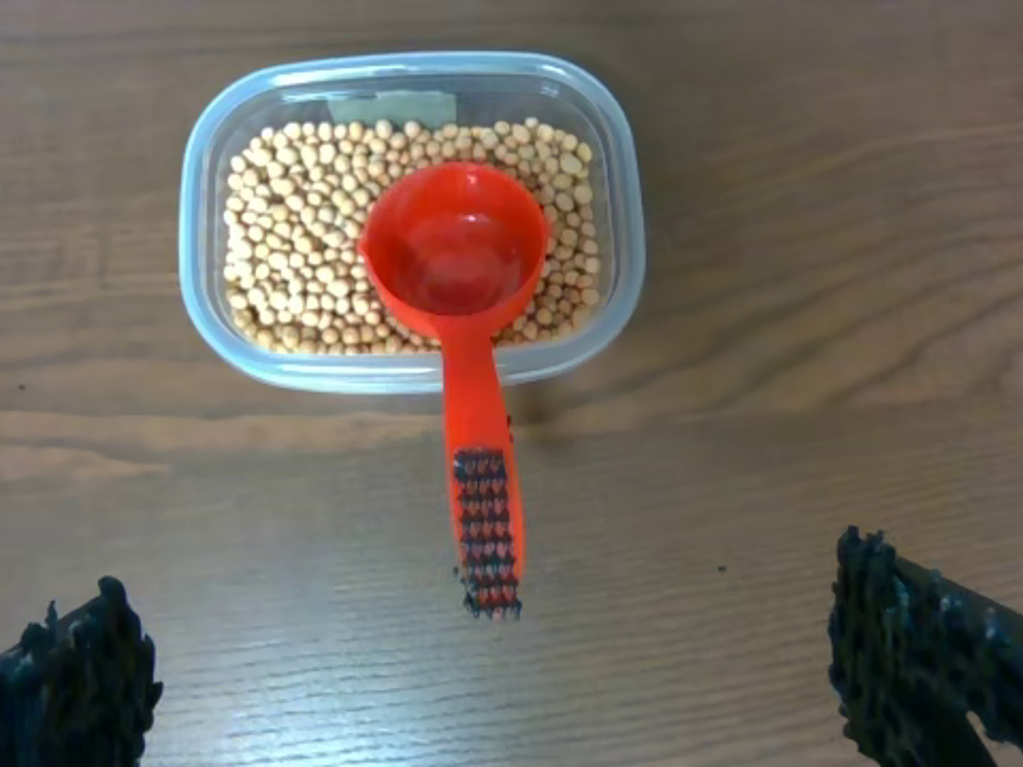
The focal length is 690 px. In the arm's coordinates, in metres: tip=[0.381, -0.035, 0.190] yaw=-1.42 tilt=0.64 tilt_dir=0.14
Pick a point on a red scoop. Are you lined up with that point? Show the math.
Red scoop: pixel (461, 269)
Where the gripper would land if lowered vertically: (461, 577)
Gap right in the picture ≈ -0.001 m
Gap up in the picture ≈ 0.112 m
Picture right, in the arm's axes = (cos(yaw), sin(yaw)) = (cos(-1.42), sin(-1.42)) = (0.150, -0.989)
Picture up, in the arm's axes = (-sin(yaw), cos(yaw)) = (0.989, 0.150)
Move = gap right × picture right + gap up × picture up = -0.001 × (0.150, -0.989) + 0.112 × (0.989, 0.150) = (0.111, 0.018) m
Target = tip + move = (0.381, -0.035) + (0.111, 0.018) = (0.492, -0.017) m
Length of the move = √(0.111² + 0.018²) = 0.112 m
Lined up (within 0.02 m)? 0.112 ≥ 0.02, so no
